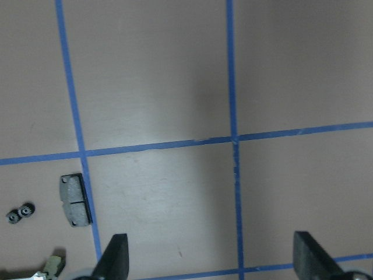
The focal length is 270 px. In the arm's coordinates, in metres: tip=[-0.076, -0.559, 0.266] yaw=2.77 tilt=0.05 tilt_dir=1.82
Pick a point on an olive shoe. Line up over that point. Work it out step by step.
Olive shoe: at (55, 264)
Where the gripper would land: (192, 151)
Error right in the image ~ -0.227 m
Error up in the image ~ -0.180 m
Image right, in the arm's axes = (cos(yaw), sin(yaw)) = (cos(2.77), sin(2.77)) = (-0.932, 0.363)
Image up, in the arm's axes = (-sin(yaw), cos(yaw)) = (-0.363, -0.932)
Move = error right * image right + error up * image up = -0.227 * (-0.932, 0.363) + (-0.180) * (-0.363, -0.932) = (0.277, 0.085) m
New position = tip + move = (-0.076, -0.559) + (0.277, 0.085) = (0.201, -0.474) m
Distance to move = sqrt(0.277**2 + 0.085**2) = 0.290 m
Lined up to begin with (within 0.02 m)? 0.290 >= 0.02, so no
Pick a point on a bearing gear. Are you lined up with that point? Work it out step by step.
Bearing gear: at (20, 212)
Where the gripper would land: (192, 151)
Error right in the image ~ -0.278 m
Error up in the image ~ -0.092 m
Image right, in the arm's axes = (cos(yaw), sin(yaw)) = (cos(2.77), sin(2.77)) = (-0.932, 0.363)
Image up, in the arm's axes = (-sin(yaw), cos(yaw)) = (-0.363, -0.932)
Move = error right * image right + error up * image up = -0.278 * (-0.932, 0.363) + (-0.092) * (-0.363, -0.932) = (0.292, -0.015) m
New position = tip + move = (-0.076, -0.559) + (0.292, -0.015) = (0.216, -0.574) m
Distance to move = sqrt(0.292**2 + (-0.015)**2) = 0.292 m
Lined up (within 0.02 m)? 0.292 >= 0.02, so no
